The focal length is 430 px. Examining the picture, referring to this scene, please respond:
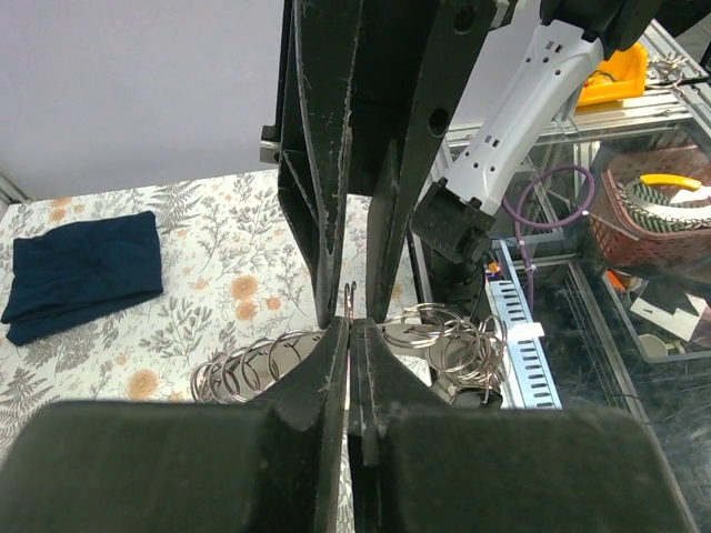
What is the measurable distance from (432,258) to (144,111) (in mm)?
535

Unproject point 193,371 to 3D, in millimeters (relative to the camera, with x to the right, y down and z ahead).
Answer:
(-211, 127, 551)

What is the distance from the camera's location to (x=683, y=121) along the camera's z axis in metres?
0.735

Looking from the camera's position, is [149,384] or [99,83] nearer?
[149,384]

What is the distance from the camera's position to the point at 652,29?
0.900 meters

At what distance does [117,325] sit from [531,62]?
0.617 m

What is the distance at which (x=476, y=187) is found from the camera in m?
0.465

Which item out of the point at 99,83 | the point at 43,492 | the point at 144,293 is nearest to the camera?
the point at 43,492

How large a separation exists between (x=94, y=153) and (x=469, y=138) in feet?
2.186

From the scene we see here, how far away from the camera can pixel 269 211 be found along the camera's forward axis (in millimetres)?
703

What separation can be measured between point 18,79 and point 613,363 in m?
0.922

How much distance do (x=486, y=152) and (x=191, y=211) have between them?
0.491 metres

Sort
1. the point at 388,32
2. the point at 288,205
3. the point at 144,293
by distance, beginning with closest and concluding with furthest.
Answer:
the point at 388,32, the point at 288,205, the point at 144,293

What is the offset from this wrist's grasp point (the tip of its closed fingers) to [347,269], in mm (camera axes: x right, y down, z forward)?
(-12, -23, 474)

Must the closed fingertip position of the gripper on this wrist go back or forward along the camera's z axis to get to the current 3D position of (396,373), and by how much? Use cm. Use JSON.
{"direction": "back", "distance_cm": 5.6}

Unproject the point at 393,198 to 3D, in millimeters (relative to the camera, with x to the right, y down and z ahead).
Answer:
(13, -26, 153)

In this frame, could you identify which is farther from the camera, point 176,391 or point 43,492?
point 176,391

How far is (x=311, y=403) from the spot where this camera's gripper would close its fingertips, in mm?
74

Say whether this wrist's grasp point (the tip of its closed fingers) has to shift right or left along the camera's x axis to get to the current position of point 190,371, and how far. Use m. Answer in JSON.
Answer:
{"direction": "left", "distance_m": 0.213}

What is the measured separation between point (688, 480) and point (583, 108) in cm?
61.4

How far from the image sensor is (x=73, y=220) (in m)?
0.741

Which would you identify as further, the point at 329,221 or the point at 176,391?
the point at 176,391

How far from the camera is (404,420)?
0.109 ft

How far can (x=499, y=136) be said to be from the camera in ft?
1.488

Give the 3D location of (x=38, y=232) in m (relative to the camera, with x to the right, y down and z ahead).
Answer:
(-0.549, -0.068, 0.733)

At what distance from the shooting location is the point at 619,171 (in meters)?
0.683

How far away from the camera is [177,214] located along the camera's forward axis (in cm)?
72.1
